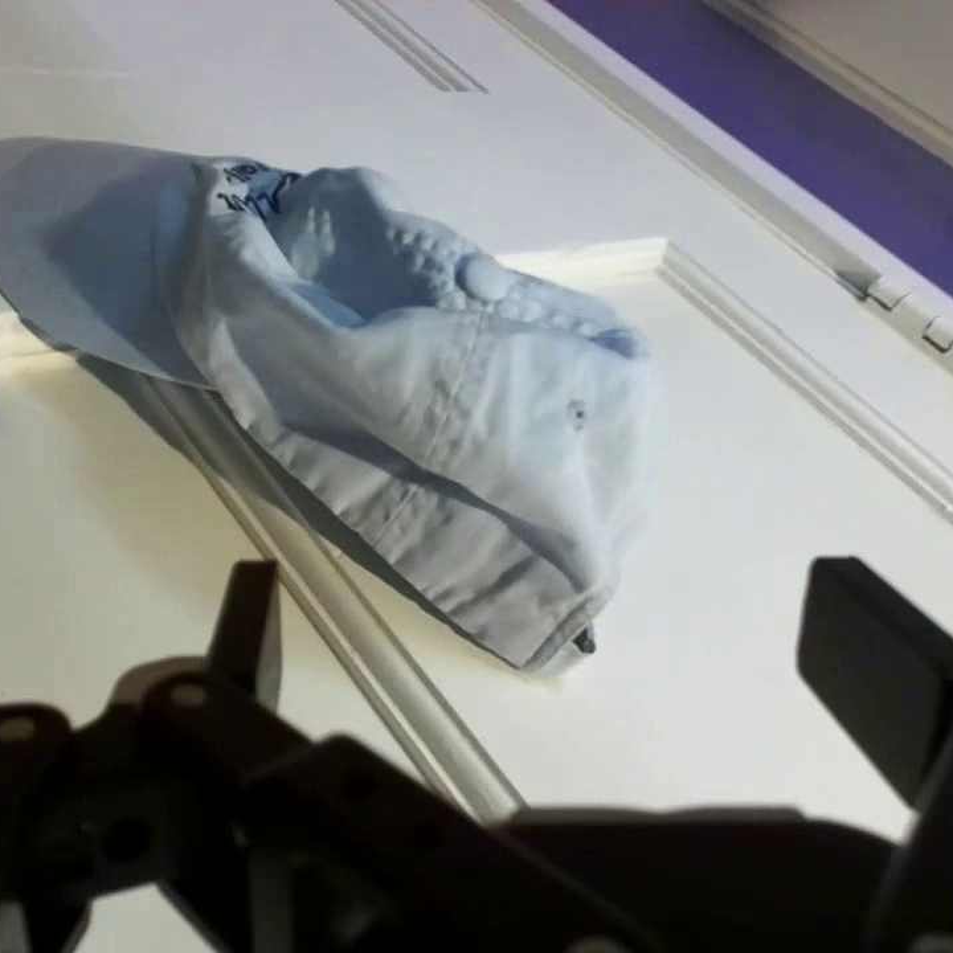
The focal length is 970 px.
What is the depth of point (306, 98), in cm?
56.3
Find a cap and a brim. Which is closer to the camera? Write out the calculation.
Cap: at (436, 381), depth ~ 26.3 cm
Brim: at (82, 207), depth ~ 34.6 cm
Depths: 26.3 < 34.6
Answer: cap
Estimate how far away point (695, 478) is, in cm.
45.0
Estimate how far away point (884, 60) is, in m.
1.03
